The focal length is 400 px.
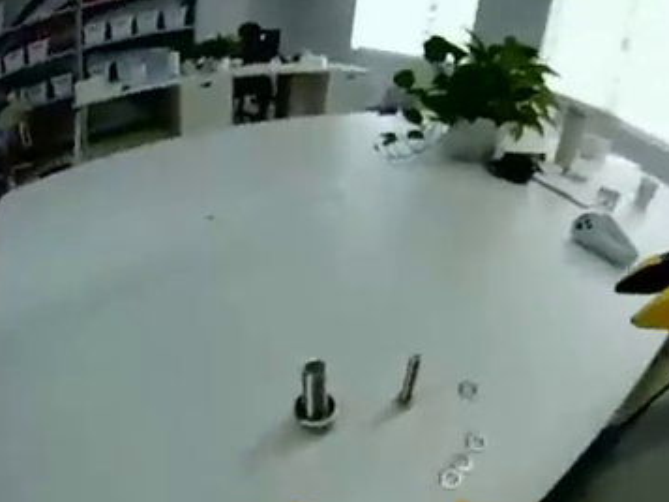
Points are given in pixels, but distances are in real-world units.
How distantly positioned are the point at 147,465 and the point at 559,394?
0.405m

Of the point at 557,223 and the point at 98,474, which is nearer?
the point at 98,474

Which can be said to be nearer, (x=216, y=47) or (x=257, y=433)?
(x=257, y=433)

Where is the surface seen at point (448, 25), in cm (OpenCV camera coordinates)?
(91.8, -206.0, 303.0)

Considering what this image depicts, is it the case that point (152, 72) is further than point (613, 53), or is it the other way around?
point (152, 72)

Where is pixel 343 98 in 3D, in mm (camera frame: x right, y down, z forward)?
(58, -1447, 3560)

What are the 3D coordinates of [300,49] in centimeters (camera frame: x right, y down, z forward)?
(-50.3, -272.7, 485.4)

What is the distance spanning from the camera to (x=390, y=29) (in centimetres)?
358.8

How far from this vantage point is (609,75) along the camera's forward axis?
1.936 metres

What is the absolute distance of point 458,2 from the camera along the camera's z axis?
2.880 metres

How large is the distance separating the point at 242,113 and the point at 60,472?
13.450 ft

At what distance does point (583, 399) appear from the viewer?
339 millimetres

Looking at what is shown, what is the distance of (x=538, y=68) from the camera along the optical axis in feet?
2.754

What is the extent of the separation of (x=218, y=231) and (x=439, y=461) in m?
0.460

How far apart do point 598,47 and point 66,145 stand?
5327 mm

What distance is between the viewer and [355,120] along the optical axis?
1290 mm

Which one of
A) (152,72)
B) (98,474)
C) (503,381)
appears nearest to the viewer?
(98,474)

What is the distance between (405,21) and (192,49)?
6.464 feet

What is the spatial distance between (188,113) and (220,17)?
2682 mm

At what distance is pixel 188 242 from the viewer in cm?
57.0

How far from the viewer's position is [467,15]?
2851mm

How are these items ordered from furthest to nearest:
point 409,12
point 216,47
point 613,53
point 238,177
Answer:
point 409,12 → point 216,47 → point 613,53 → point 238,177

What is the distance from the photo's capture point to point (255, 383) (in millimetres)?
353
